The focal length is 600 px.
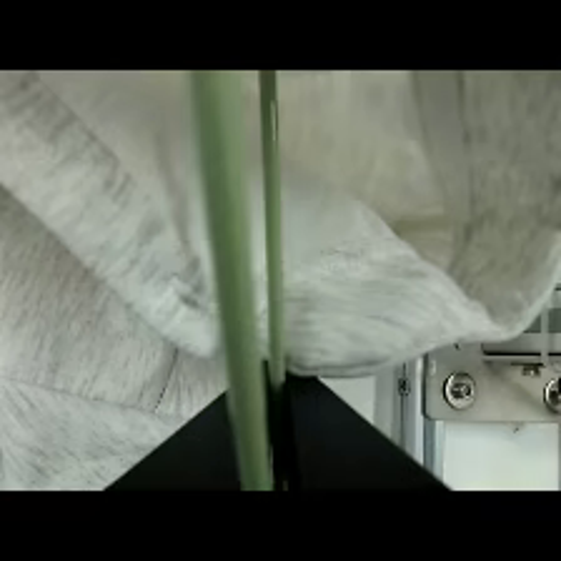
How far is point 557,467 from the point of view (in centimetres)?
33.7

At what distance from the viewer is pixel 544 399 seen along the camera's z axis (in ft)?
1.044

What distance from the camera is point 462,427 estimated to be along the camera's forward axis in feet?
1.016

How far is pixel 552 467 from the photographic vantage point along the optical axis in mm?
335

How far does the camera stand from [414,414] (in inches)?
11.49

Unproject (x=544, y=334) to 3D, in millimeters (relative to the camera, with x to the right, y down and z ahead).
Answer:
(126, 20, 267)

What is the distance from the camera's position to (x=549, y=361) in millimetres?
268

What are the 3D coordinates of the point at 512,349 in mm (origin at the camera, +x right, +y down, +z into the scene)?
(120, 28, 287)

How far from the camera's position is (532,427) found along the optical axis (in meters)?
0.332

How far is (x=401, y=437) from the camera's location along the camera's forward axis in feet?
0.961

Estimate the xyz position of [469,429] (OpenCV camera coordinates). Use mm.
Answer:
(108, 72, 312)

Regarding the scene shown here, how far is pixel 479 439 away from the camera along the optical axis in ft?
1.033
